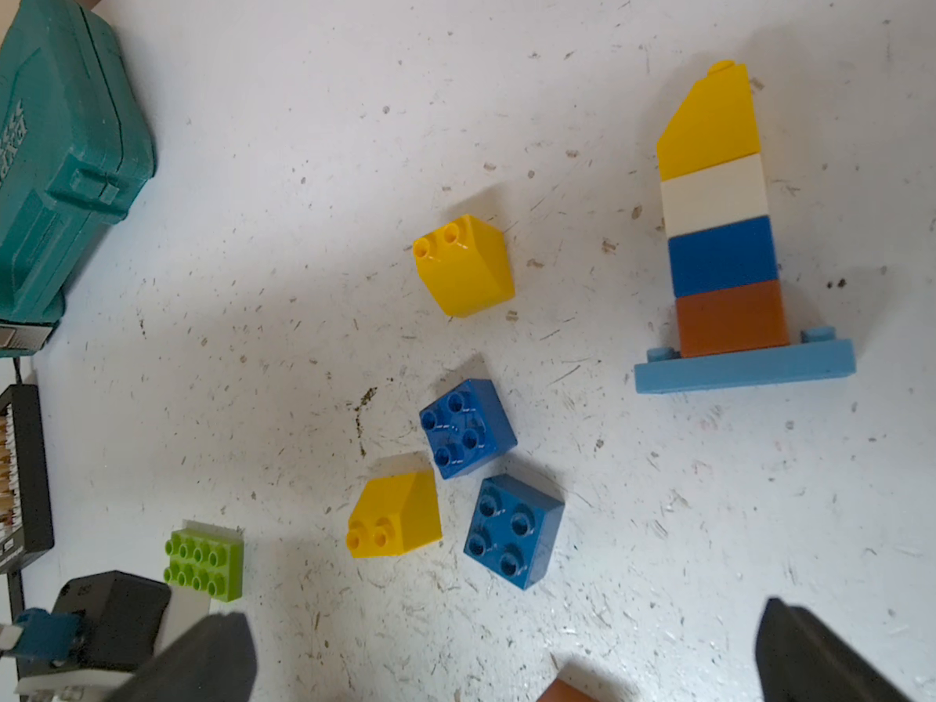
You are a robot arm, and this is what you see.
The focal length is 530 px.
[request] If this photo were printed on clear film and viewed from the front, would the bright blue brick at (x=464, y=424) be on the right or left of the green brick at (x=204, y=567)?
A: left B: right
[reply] B
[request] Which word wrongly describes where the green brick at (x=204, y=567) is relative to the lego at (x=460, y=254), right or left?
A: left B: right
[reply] B
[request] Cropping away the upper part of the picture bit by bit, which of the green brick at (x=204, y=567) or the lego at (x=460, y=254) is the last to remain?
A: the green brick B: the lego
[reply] A
